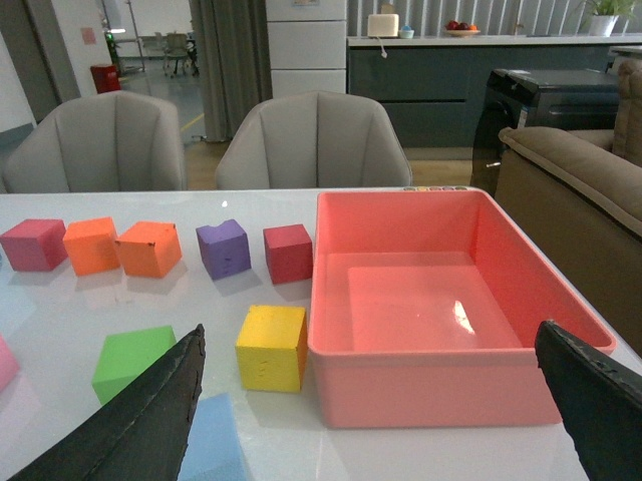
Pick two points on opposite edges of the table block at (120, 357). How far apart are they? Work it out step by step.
Actual size ≈ 7.2 cm
Opposite edges: (93, 381), (156, 327)
Size in pixels = √((156 - 93)² + (381 - 327)²) = 83 px
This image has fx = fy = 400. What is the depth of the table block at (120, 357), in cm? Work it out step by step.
Depth = focal length · actual size / size in pixels = 400 · 7.2 / 83 = 34.7 cm
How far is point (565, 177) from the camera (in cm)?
131.7
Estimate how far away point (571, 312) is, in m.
0.362
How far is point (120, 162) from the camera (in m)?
1.103
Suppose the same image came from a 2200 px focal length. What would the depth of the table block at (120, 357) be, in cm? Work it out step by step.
Depth = focal length · actual size / size in pixels = 2200 · 7.2 / 83 = 190.8 cm
